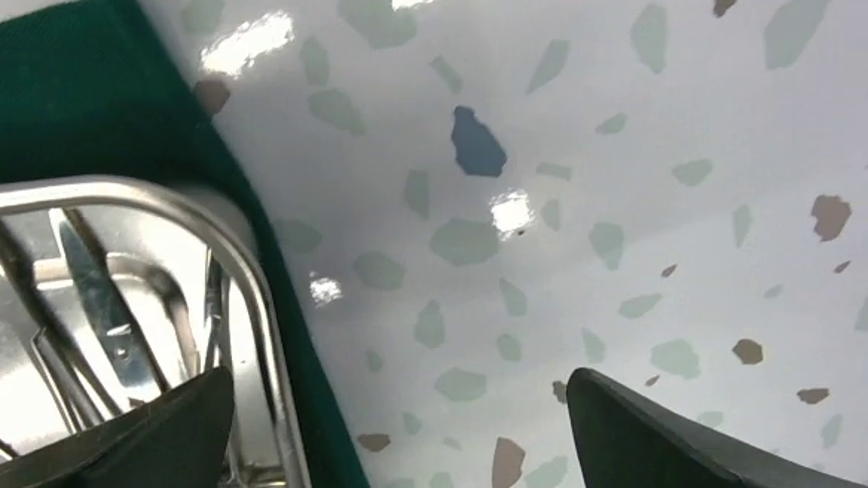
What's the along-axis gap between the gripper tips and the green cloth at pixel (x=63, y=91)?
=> Approximately 4.8 centimeters.
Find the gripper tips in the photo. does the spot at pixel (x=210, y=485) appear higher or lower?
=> Lower.
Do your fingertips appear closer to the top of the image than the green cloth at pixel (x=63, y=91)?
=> No.
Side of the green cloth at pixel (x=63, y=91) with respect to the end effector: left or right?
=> Left.
